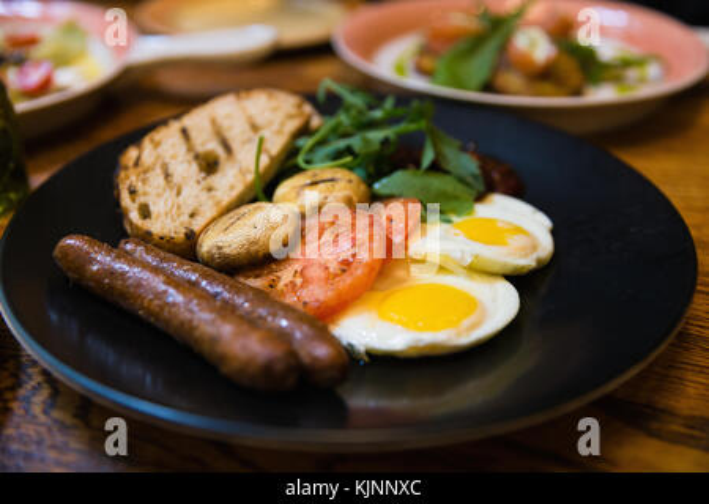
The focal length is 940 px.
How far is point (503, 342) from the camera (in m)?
0.377
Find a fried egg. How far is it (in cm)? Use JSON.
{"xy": [426, 311], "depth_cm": 38.0}
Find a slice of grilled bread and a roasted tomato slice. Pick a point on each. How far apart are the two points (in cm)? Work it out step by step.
Slice of grilled bread: pixel (205, 164), depth: about 47.3 cm
Roasted tomato slice: pixel (325, 266), depth: about 39.7 cm
Offset in the image plane: about 8.1 cm
Depth offset = 47.3 - 39.7 = 7.6 cm
Distance = sqrt(offset in the image plane^2 + depth offset^2) = sqrt(8.1^2 + 7.6^2) = 11.1 cm
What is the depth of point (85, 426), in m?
0.361
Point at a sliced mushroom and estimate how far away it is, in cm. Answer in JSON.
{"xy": [248, 235], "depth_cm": 40.7}
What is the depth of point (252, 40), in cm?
63.1
